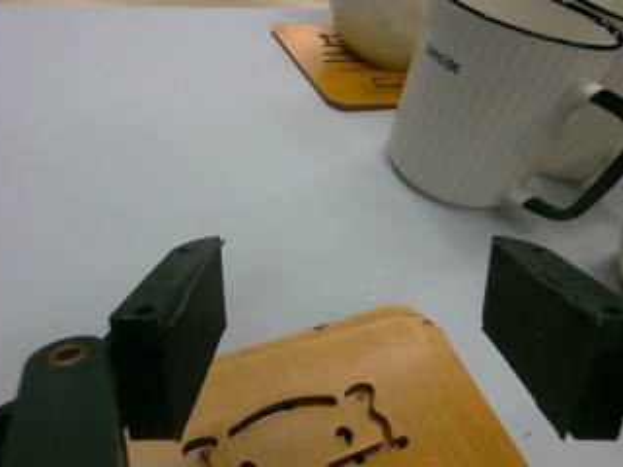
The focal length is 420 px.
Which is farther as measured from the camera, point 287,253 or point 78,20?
point 78,20

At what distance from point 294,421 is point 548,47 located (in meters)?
0.172

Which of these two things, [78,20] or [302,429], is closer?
[302,429]

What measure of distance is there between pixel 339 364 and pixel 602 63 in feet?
0.547

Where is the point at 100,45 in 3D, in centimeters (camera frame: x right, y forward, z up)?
(-15.0, 30.2, 13.4)

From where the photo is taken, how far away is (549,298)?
0.077 m

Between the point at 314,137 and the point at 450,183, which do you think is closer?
the point at 450,183

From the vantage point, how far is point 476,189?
22.3 cm

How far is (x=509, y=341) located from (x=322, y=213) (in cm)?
13.5

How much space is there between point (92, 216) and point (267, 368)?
11.0cm

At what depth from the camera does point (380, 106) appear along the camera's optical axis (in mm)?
301

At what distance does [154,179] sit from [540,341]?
0.188m

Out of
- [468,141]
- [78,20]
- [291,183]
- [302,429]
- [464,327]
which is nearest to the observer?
[302,429]

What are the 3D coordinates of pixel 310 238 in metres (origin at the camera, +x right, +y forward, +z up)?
(0.000, 0.203, -0.002)

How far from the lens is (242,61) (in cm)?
32.2

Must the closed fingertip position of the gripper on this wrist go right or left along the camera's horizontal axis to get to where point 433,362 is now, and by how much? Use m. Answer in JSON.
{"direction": "right", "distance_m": 0.032}

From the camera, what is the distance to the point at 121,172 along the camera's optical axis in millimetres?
214

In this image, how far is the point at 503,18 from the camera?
0.231 meters

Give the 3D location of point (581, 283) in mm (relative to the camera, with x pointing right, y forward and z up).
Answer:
(50, 76, -9)

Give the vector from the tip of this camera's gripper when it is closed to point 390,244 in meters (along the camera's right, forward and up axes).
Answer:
(0.027, 0.095, 0.002)

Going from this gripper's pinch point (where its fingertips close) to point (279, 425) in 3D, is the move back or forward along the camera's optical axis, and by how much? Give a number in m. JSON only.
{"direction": "forward", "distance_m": 0.019}

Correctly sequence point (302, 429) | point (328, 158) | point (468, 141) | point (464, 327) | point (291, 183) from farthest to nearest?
point (328, 158)
point (291, 183)
point (468, 141)
point (464, 327)
point (302, 429)

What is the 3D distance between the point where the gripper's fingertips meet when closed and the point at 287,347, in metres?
0.054

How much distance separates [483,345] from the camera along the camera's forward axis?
176mm

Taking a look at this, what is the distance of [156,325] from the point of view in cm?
6.6

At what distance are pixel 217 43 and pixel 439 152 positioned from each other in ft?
0.700

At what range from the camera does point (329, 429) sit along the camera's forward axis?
13.3cm
